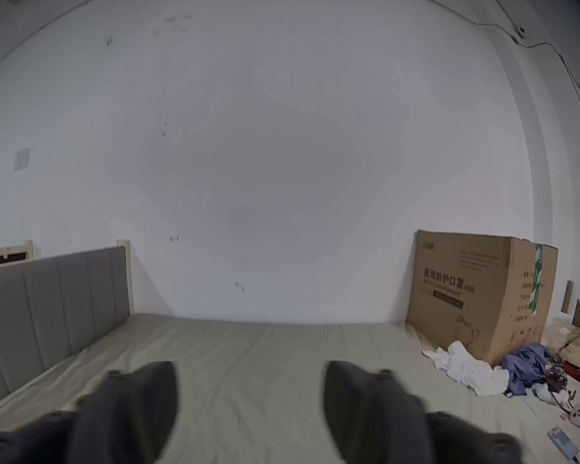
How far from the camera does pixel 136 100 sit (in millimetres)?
1007

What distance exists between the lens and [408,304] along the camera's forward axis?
117.8 cm

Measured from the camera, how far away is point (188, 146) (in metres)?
1.050

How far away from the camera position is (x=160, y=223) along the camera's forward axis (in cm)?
103.9

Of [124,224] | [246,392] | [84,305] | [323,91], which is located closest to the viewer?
[246,392]

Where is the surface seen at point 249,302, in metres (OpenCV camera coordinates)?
(-0.191, 0.340, 1.087)

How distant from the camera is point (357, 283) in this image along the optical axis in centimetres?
114.3

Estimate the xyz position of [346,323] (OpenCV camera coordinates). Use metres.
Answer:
(0.300, 0.456, 1.129)

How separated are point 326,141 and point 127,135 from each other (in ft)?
3.429

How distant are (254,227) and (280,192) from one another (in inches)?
8.08

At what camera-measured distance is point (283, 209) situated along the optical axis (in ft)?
3.616

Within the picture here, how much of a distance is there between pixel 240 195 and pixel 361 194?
1.917 ft

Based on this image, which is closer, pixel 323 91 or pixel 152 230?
pixel 152 230

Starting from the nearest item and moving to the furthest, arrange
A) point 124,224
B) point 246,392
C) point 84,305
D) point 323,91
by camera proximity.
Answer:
point 246,392, point 84,305, point 124,224, point 323,91

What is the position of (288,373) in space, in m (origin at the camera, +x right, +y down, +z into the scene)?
(0.009, 0.437, 0.644)

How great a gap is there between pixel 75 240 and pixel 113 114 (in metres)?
0.778

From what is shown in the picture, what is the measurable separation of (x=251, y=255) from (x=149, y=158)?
72.8cm

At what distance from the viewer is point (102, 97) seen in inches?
38.41

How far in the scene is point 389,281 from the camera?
116.4 cm

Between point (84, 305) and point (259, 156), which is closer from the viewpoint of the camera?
point (84, 305)

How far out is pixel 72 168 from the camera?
37.79 inches

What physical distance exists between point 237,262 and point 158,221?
0.444 meters
